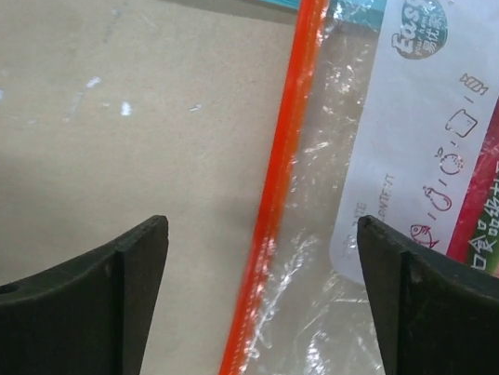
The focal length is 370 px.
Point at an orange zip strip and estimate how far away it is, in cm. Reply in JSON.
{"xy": [257, 255], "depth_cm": 19.9}
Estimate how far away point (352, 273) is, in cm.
19.9
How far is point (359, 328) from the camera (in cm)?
20.5
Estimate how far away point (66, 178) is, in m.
0.20
